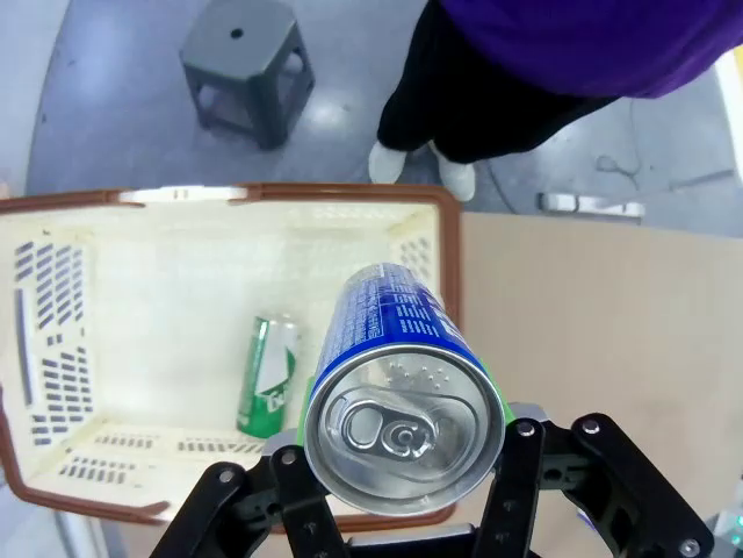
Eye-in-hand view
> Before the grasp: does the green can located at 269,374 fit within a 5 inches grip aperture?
Yes
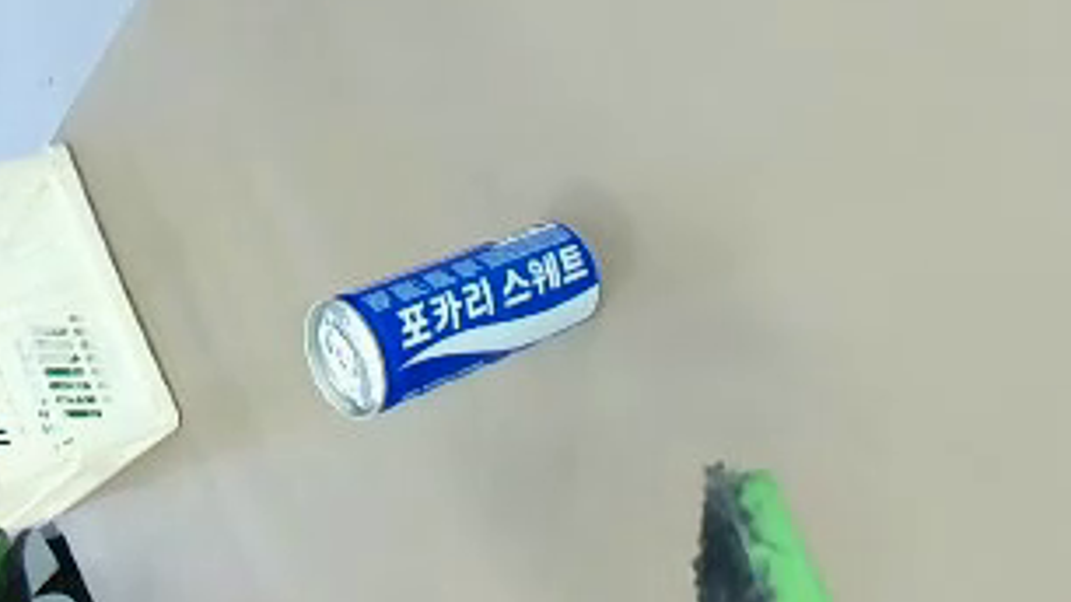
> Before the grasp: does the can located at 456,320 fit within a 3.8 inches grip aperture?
Yes
